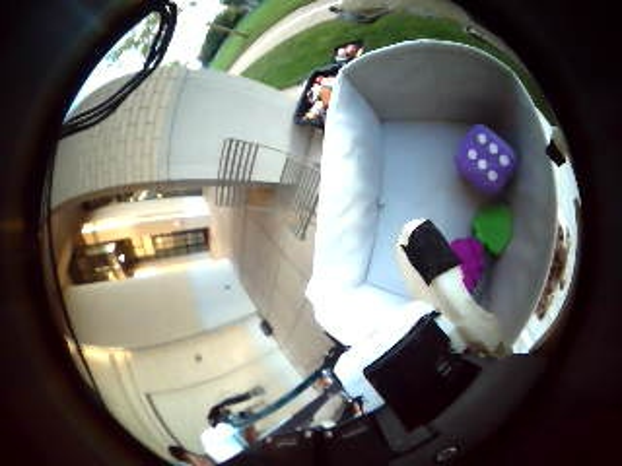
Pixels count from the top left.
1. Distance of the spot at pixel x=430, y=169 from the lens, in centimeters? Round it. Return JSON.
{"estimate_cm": 18}
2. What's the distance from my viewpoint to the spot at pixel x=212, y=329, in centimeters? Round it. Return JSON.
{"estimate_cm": 225}
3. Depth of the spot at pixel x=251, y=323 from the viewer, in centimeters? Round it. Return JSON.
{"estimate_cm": 271}
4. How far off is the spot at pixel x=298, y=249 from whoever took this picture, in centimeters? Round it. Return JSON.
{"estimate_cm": 167}
